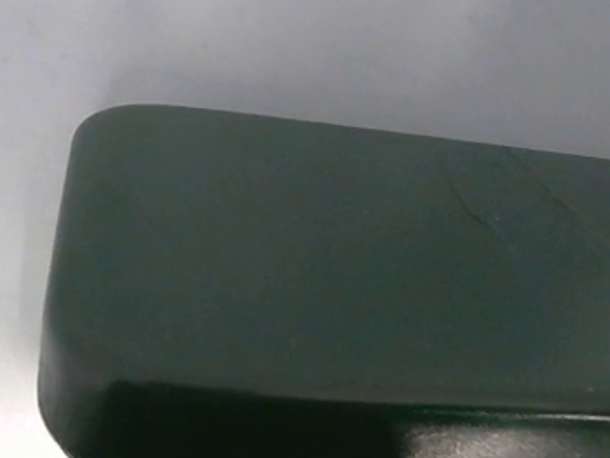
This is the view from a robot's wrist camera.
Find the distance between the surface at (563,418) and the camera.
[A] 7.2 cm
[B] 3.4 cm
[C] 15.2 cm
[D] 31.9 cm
A
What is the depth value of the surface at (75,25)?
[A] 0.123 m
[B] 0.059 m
A
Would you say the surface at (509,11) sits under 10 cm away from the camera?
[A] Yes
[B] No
B
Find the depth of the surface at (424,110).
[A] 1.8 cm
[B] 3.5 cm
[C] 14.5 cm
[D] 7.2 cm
C
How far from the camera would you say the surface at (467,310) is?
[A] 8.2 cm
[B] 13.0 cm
A
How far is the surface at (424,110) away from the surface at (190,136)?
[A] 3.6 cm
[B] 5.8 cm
B
